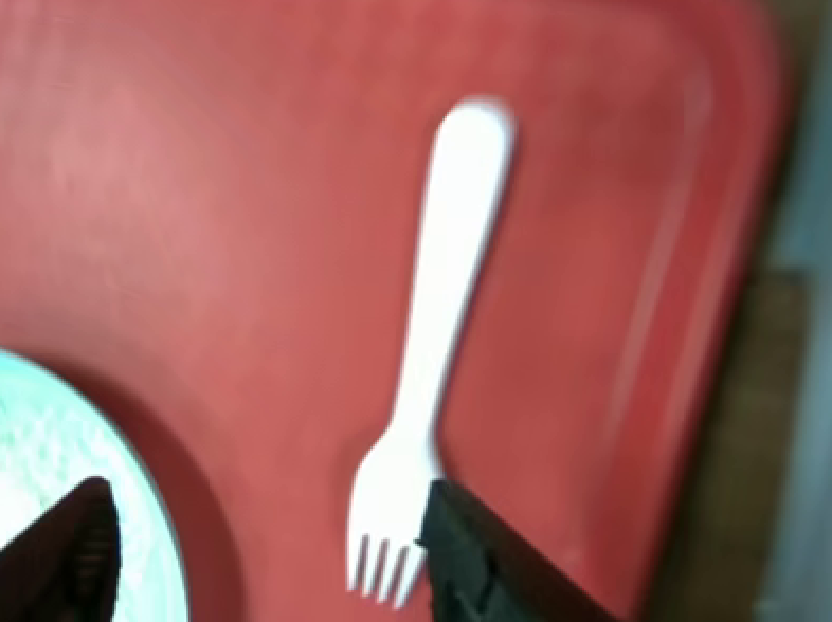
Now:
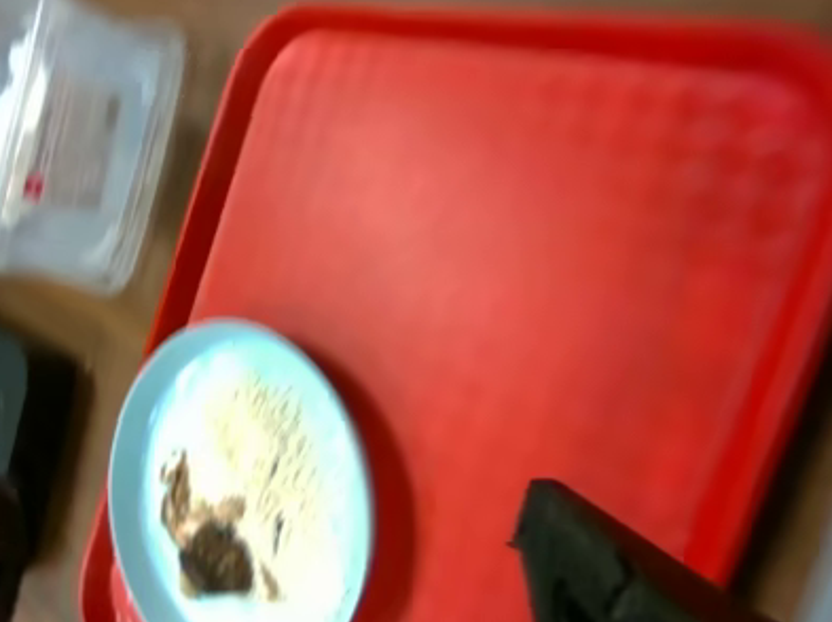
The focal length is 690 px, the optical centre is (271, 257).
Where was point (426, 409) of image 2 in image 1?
[244, 436]
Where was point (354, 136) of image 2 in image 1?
[114, 70]
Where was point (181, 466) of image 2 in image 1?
out of view
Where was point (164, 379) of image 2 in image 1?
out of view
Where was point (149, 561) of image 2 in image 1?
out of view
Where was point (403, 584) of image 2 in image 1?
out of view
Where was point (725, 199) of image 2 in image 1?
[596, 151]
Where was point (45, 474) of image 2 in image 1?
out of view
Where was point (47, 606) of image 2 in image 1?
out of view
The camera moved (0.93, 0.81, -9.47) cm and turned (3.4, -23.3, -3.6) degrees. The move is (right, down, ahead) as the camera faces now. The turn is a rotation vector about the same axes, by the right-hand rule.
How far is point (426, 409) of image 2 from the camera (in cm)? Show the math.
Match in image 1: (244, 436)
Lens distortion: small
Without the rotation = (244, 436) rotated by (-3.4, 23.3, 3.6) degrees = (525, 502)
Shift in x = 525 − 426 = 99 px
Pixels from centre = 525 − 271 = 254 px
Depth = (focal length × move right − pixels from centre × move ahead) ÷ shift = (690 × 0.93 − 254 × (-9.47)) ÷ 99 = (641.7 − (-2405.38)) ÷ 99 = 3047.08 ÷ 99 = 30.8 cm
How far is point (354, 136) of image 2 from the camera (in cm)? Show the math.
Match in image 1: (114, 70)
Lens distortion: small
Without the rotation = (114, 70) rotated by (-3.4, 23.3, 3.6) degrees = (409, 114)
Shift in x = 409 − 354 = 55 px
Pixels from centre = 409 − 271 = 138 px
Depth = (focal length × move right − pixels from centre × move ahead) ÷ shift = (690 × 0.93 − 138 × (-9.47)) ÷ 55 = (641.7 − (-1306.86)) ÷ 55 = 1948.56 ÷ 55 = 35.4 cm
